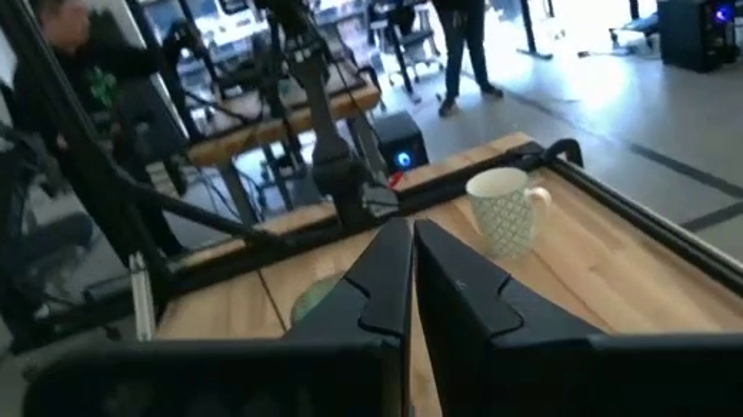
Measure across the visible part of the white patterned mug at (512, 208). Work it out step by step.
Real size ≈ 12.1 cm
Edge pixels: (500, 169), (526, 252)
Apparent size = √((526 - 500)² + (252 - 169)²) = 87 px
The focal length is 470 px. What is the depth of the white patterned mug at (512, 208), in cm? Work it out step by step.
Distance = focal length × real size / apparent size = 470 × 12.1 / 87 = 65.4 cm
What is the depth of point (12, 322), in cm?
78.7
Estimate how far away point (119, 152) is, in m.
1.825
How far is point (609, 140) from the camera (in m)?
2.745
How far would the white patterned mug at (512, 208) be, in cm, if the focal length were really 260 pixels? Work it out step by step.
Distance = focal length × real size / apparent size = 260 × 12.1 / 87 = 36.2 cm
